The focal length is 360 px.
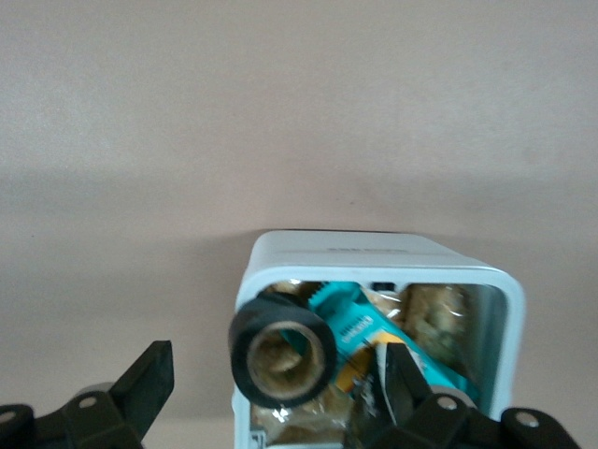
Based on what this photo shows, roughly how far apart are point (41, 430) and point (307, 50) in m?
0.261

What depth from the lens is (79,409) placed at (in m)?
0.101

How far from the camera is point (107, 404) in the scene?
0.339 ft

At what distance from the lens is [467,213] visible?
0.979ft

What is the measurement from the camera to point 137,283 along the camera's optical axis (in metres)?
0.288

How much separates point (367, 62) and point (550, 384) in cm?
33.5

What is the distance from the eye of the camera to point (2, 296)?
0.926 ft

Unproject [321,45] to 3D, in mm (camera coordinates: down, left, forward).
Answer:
(-135, -15, 265)

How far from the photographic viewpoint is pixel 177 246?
0.935 feet

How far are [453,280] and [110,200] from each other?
0.245m

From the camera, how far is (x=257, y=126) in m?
0.273

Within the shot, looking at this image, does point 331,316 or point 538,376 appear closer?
point 331,316

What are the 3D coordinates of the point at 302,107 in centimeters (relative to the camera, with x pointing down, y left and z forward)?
(-9.1, 0.0, 27.3)

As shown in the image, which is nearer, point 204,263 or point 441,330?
point 441,330

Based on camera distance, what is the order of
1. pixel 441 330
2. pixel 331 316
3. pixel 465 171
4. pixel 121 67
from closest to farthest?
pixel 331 316 → pixel 441 330 → pixel 121 67 → pixel 465 171

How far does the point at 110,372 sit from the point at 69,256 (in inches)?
4.06

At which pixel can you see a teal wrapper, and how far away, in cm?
[360, 328], 18.9 cm

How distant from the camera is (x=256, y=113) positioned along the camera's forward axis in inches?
10.66

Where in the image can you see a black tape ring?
[283,354]
